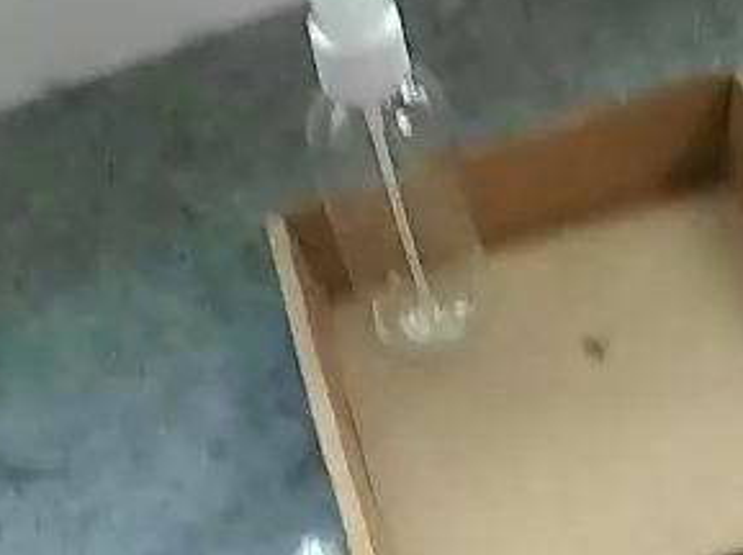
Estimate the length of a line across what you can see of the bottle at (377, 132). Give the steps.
Real size: about 3.6 cm
Edge pixels: (313, 148), (448, 116)
Size in pixels = sqrt((448 - 313)^2 + (148 - 116)^2) = 139 px
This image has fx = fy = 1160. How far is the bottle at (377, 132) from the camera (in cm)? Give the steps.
Depth = focal length * real size / size in pixels = 1160 * 3.6 / 139 = 30.0 cm
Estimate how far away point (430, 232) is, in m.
0.323
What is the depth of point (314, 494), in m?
0.344
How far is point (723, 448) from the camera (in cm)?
32.3
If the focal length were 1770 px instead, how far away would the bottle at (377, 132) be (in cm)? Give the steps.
Depth = focal length * real size / size in pixels = 1770 * 3.6 / 139 = 45.8 cm
